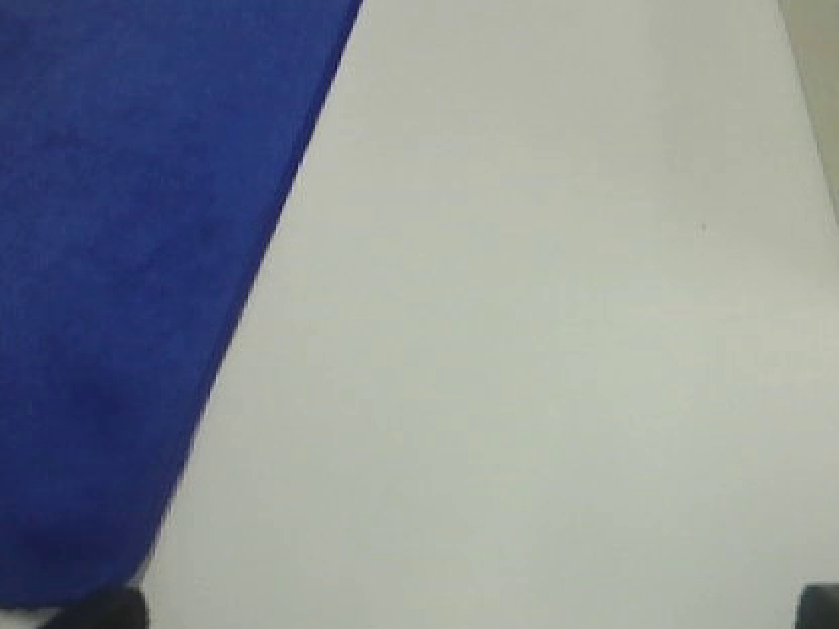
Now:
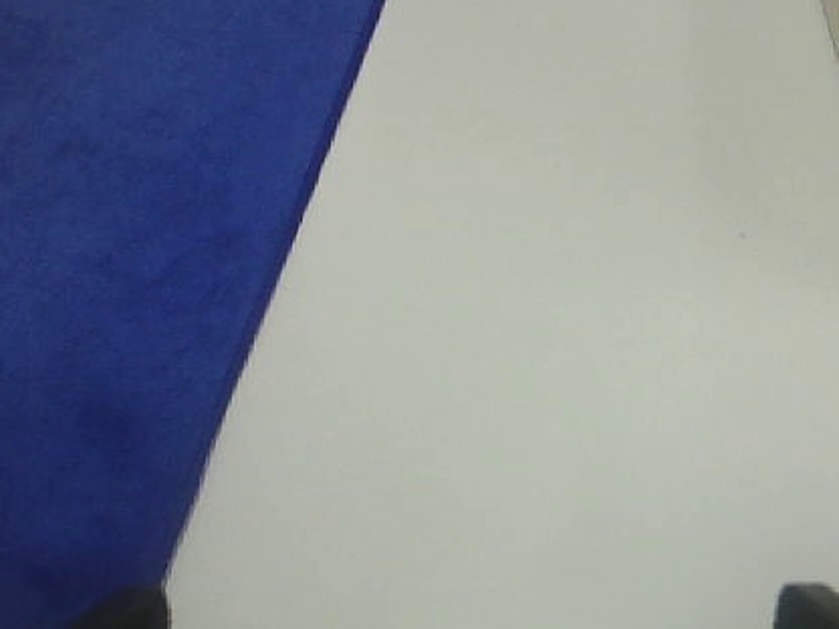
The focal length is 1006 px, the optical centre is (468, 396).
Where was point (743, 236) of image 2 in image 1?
[703, 226]
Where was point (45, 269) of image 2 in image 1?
[35, 255]
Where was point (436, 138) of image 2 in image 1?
[411, 132]
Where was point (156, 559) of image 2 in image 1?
[144, 528]
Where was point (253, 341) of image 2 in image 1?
[236, 324]
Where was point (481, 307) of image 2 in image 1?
[454, 292]
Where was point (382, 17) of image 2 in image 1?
[358, 17]
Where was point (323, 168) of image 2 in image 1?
[303, 160]
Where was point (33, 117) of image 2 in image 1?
[21, 111]
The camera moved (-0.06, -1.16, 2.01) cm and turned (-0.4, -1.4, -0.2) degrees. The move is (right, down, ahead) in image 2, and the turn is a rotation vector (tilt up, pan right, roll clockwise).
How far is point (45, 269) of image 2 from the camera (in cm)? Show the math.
In image 1: (35, 255)
Lens distortion: small
Without the rotation = (35, 255) rotated by (0.4, 1.4, 0.2) degrees = (64, 248)
Disparity in y = 248 - 269 = -21 px
Pixels from centre = 248 - 396 = -148 px
Depth = (focal length * move down - pixels from centre * move ahead) / disparity = (1006 * (-1.16) - (-148) * 2.01) / (-21) = (-1166.96 - (-297.48)) / (-21) = -869.48 / (-21) = 41.4 cm
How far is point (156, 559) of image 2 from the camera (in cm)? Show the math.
In image 1: (144, 528)
Lens distortion: small
Without the rotation = (144, 528) rotated by (0.4, 1.4, 0.2) degrees = (171, 519)
Disparity in y = 519 - 559 = -40 px
Pixels from centre = 519 - 396 = 123 px
Depth = (focal length * move down - pixels from centre * move ahead) / disparity = (1006 * (-1.16) - 123 * 2.01) / (-40) = (-1166.96 - 247.23) / (-40) = -1414.19 / (-40) = 35.4 cm
